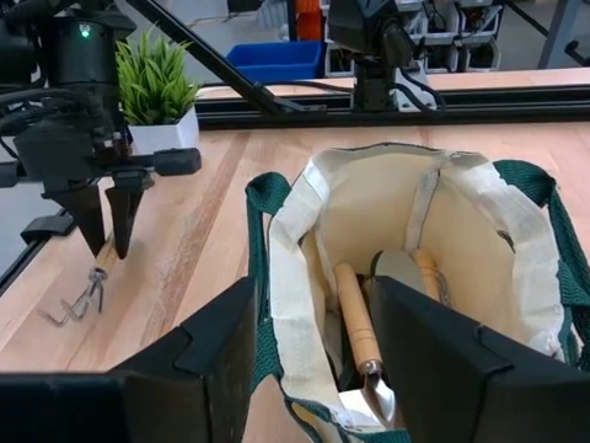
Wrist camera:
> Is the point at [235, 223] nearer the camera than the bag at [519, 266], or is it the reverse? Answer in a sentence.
Of the point at [235, 223] and the bag at [519, 266], the camera is closer to the bag at [519, 266].
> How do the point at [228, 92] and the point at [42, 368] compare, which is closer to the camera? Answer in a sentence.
Of the point at [228, 92] and the point at [42, 368], the lower depth value goes to the point at [42, 368].
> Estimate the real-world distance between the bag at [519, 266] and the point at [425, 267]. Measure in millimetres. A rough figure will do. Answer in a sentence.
The bag at [519, 266] and the point at [425, 267] are 105mm apart.
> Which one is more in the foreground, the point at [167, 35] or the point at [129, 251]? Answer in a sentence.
Between the point at [167, 35] and the point at [129, 251], the lens is nearest to the point at [129, 251].
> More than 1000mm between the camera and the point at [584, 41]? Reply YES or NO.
YES
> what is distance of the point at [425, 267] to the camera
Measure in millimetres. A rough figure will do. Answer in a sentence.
In camera coordinates, the point at [425, 267] has a depth of 293mm.
